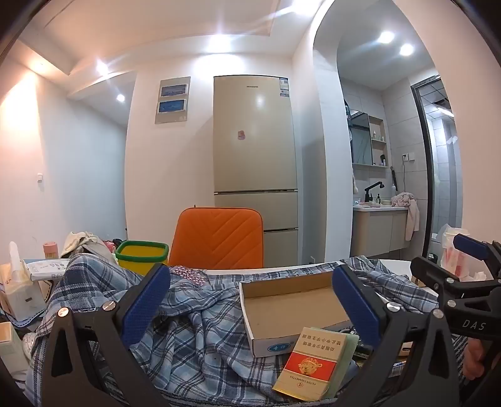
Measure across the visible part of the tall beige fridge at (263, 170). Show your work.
Actual size ~ 51.0 cm
Endpoints: (213, 172), (295, 169)
Size in the image = sqrt((295 - 213)**2 + (172 - 169)**2) = 82 px
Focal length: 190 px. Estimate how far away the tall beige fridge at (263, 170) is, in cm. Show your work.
Depth = focal length * actual size / size in the image = 190 * 51.0 / 82 = 118.2 cm
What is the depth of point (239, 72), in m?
1.555
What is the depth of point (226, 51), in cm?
149.6
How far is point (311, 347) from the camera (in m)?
0.165
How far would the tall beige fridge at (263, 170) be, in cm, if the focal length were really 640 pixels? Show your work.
Depth = focal length * actual size / size in the image = 640 * 51.0 / 82 = 398.0 cm
